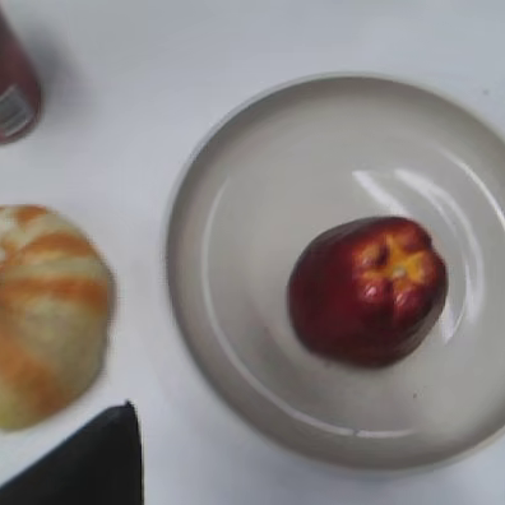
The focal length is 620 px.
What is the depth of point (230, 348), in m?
0.302
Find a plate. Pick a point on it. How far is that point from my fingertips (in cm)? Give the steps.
Where the fingertips would meet: at (326, 457), depth ≈ 12.0 cm
Plate: at (327, 152), depth ≈ 33.6 cm
Ahead = object depth - fingertip depth = 33.6 - 12.0 = 21.6 cm
Right of the fingertips ≈ 0.4 cm
Down from the fingertips ≈ -10.6 cm
Distance = √(ahead² + right² + down²) = √(21.6² + 0.4² + (-10.6)²) = 24.1 cm
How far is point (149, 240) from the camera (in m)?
0.321
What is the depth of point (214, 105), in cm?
33.9
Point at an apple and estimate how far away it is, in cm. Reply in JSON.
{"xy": [369, 279], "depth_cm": 26.8}
